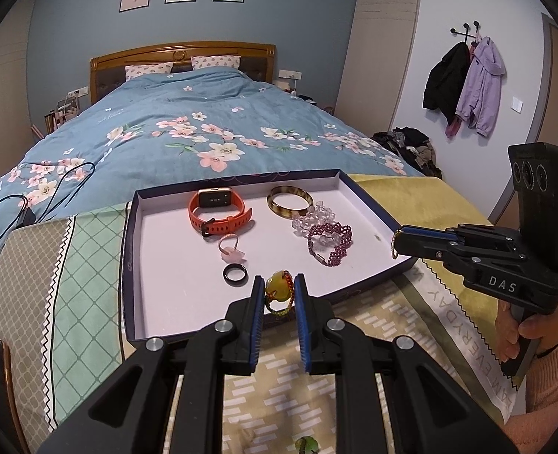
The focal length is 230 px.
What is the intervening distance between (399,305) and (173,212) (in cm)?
27.9

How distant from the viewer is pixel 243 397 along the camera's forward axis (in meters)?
0.127

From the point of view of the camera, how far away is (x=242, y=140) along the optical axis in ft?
2.098

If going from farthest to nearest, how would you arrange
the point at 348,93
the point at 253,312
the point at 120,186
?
1. the point at 348,93
2. the point at 120,186
3. the point at 253,312

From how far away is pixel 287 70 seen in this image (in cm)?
196.6

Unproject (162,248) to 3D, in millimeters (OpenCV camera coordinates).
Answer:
(-122, 22, 216)

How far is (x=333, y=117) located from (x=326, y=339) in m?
1.249

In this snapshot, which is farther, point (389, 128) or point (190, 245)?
point (389, 128)

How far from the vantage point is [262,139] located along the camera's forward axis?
0.743 meters

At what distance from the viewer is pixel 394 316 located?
0.193 metres

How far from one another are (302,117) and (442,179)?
120.0cm

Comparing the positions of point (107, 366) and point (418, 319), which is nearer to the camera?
point (107, 366)

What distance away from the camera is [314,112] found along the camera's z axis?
1.128m

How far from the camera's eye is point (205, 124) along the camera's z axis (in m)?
0.707

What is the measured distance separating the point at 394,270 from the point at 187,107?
3.205 feet

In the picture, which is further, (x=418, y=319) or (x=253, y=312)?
(x=418, y=319)

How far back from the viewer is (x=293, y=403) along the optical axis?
0.128 metres

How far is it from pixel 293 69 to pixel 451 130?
1.661 m

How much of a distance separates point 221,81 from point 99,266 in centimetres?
172.3

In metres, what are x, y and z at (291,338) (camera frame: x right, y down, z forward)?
(0.010, 0.090, 0.170)

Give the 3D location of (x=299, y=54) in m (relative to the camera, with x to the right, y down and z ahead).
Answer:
(0.213, -1.797, 1.874)

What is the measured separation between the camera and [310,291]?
0.677 feet

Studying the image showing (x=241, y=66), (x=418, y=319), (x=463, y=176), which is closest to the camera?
(x=418, y=319)
